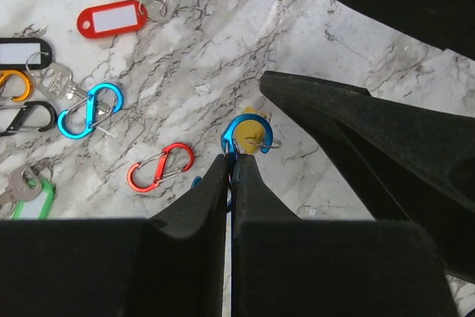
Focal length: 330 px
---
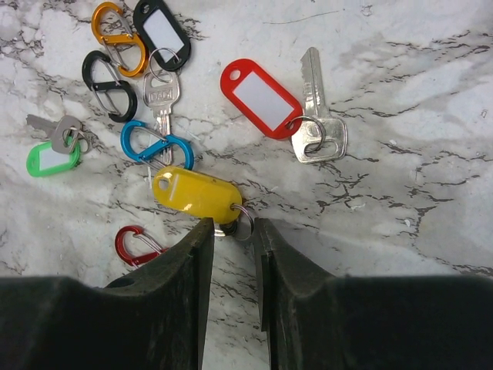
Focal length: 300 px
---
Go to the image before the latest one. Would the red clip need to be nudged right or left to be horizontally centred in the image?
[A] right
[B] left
[A]
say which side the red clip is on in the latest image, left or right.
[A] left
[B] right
[A]
